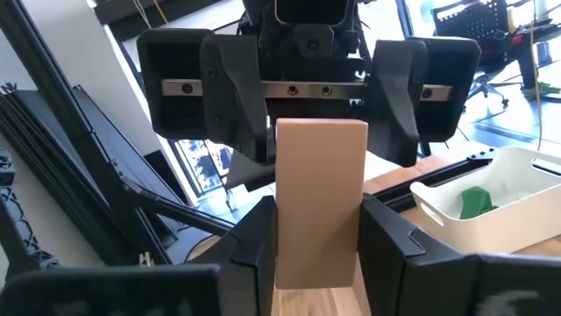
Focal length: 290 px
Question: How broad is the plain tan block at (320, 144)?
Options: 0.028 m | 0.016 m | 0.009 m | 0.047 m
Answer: 0.028 m

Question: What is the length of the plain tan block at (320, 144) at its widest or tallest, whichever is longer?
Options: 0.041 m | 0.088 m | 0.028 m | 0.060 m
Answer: 0.060 m

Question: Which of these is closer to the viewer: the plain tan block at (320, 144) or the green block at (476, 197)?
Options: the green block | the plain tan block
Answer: the plain tan block

